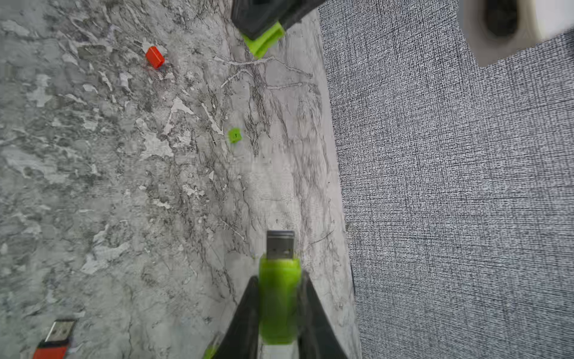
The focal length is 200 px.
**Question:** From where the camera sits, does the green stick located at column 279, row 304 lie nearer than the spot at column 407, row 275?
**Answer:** yep

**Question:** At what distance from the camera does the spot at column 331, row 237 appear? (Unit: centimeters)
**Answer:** Approximately 51.4 cm.

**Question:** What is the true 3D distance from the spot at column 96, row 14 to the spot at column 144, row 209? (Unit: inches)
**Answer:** Straight line: 7.5 in.

